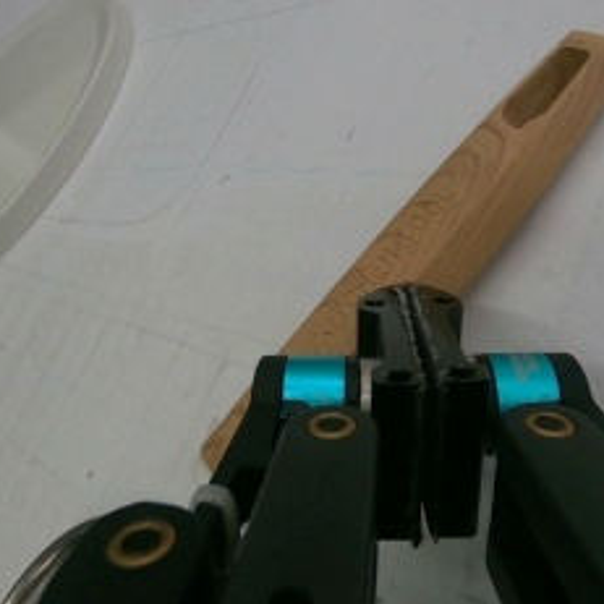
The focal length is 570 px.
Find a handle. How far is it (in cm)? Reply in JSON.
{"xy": [469, 223], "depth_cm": 10.3}
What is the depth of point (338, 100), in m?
0.17
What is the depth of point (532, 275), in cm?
11.3
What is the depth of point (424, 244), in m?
0.10
